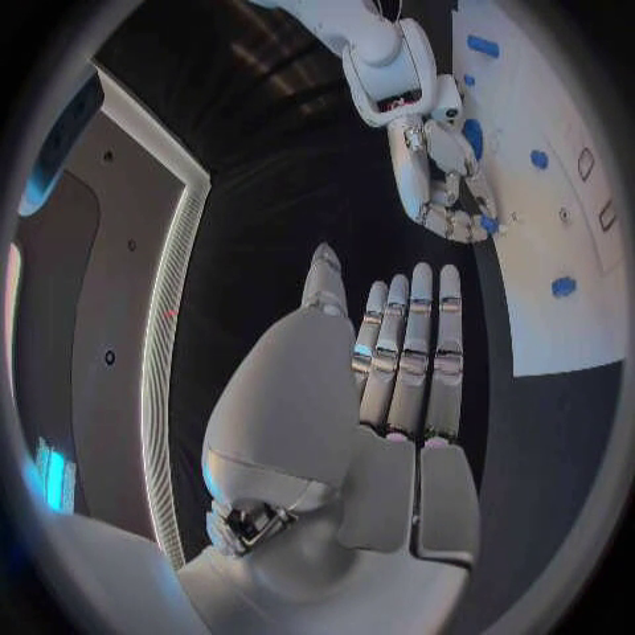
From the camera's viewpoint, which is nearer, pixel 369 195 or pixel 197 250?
pixel 369 195

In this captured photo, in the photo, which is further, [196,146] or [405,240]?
[196,146]

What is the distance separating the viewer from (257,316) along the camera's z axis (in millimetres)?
755

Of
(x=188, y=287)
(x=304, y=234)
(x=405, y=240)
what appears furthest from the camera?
(x=188, y=287)

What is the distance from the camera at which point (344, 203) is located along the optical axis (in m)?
0.709

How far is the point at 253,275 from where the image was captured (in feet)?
2.693

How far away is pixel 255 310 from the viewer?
76.6cm

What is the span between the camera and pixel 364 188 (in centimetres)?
68.7

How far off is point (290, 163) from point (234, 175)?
0.612m

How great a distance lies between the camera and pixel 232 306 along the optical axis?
0.834 metres

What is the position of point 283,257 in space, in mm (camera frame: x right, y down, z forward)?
(-160, -213, 770)

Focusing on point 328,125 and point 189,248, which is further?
point 189,248

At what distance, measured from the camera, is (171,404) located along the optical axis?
90.5cm

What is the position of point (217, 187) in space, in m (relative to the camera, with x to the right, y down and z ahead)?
(-0.910, -0.927, 1.290)

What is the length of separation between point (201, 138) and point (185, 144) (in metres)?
0.197

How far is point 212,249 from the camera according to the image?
1047mm

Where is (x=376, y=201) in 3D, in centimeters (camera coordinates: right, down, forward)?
(22.4, -37.3, 65.1)

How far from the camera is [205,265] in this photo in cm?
103.9

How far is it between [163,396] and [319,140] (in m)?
1.656

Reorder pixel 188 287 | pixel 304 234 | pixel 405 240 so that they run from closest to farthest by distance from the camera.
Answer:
pixel 405 240, pixel 304 234, pixel 188 287

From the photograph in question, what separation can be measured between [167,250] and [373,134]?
5.174ft

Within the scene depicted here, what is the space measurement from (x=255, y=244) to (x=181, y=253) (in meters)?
0.845

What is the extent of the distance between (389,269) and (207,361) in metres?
0.918
